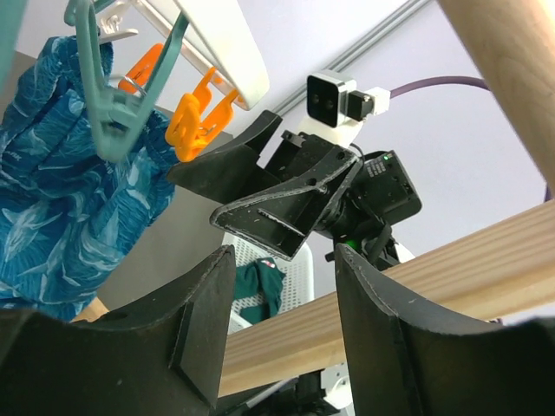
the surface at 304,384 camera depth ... 25 in
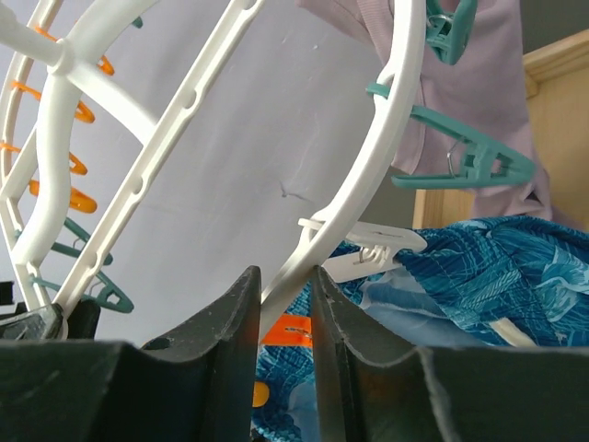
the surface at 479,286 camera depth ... 9 in
